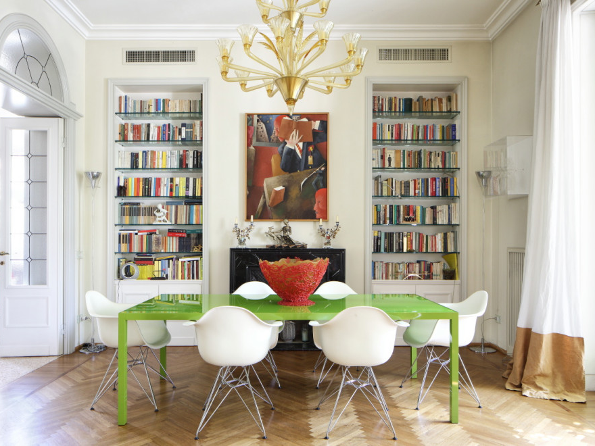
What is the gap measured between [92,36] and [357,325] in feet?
15.6

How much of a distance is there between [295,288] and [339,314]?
1.69 feet

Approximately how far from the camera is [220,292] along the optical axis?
5.26 meters

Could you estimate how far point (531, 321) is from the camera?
372cm

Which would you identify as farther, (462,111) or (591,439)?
(462,111)

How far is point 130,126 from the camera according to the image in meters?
5.31

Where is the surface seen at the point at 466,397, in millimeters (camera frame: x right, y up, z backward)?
(1357, -1396, -3518)

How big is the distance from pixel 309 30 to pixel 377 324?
382 cm

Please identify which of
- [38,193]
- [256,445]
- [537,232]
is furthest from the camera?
[38,193]

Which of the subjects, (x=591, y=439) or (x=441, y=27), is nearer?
(x=591, y=439)

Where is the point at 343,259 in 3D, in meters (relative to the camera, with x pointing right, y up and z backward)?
(0.53, -0.42, -4.99)

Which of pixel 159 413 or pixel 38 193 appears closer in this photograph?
pixel 159 413

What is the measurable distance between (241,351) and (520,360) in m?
2.42

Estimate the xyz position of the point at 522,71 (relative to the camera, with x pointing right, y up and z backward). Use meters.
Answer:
(2.32, 1.56, -4.52)

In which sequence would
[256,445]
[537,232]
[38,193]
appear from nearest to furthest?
[256,445] < [537,232] < [38,193]

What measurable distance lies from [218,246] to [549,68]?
12.4 ft

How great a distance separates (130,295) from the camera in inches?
202

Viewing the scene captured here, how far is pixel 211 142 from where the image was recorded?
525cm

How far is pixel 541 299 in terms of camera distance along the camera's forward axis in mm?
3566

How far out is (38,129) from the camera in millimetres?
4760

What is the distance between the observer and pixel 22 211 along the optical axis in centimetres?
474

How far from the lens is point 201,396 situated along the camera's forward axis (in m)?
3.49

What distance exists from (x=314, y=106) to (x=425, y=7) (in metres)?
1.59
